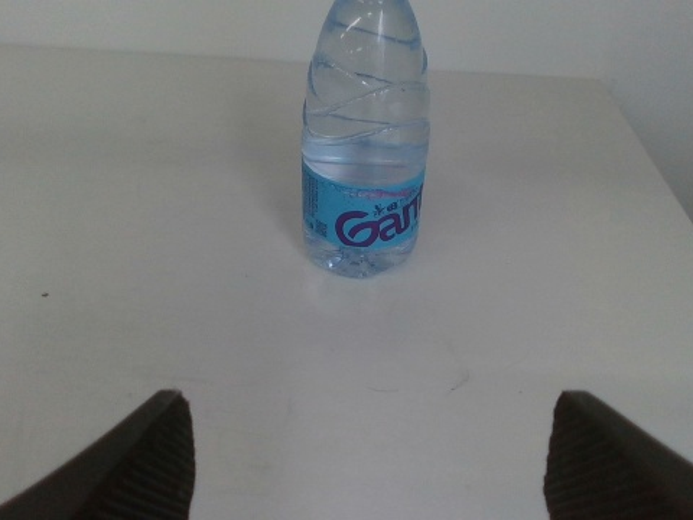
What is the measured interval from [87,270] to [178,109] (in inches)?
8.13

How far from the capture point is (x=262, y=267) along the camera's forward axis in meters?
0.364

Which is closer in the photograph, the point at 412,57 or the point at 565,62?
the point at 412,57

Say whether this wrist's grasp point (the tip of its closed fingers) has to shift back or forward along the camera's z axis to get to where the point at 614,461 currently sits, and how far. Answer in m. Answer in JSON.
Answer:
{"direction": "back", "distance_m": 0.026}

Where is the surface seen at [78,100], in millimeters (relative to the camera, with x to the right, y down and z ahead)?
(-214, -128, 523)

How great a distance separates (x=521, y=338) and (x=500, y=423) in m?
0.057

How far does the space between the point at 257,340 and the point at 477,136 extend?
0.879 ft

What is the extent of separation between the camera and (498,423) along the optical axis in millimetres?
284

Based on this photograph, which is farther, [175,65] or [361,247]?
[175,65]

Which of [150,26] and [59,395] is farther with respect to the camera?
[150,26]

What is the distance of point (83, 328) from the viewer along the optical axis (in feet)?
1.050

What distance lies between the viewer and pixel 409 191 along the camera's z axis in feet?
1.073

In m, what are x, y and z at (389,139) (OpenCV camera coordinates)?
(0.020, -0.057, 0.308)

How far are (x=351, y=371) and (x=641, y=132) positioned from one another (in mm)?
465

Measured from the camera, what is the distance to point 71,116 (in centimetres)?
49.9

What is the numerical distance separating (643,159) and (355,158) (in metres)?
0.274

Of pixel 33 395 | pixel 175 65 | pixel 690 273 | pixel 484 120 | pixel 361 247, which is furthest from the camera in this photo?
pixel 175 65

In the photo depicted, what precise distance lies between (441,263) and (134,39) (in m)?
0.408

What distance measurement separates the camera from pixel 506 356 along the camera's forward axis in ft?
1.040

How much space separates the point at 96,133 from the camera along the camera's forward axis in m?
0.480

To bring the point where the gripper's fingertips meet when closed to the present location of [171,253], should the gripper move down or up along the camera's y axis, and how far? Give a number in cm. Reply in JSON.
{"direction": "up", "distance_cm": 3.5}

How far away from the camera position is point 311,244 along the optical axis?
0.355m

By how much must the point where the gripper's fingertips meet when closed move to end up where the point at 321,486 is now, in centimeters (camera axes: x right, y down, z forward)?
(-1.5, 5.7, 13.8)

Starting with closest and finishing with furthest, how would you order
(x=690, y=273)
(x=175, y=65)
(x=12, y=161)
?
(x=690, y=273)
(x=12, y=161)
(x=175, y=65)

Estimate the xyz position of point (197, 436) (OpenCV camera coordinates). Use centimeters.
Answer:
(-6.2, 7.4, 27.2)

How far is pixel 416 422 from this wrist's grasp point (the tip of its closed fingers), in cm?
17.1

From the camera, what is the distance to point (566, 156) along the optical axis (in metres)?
0.482
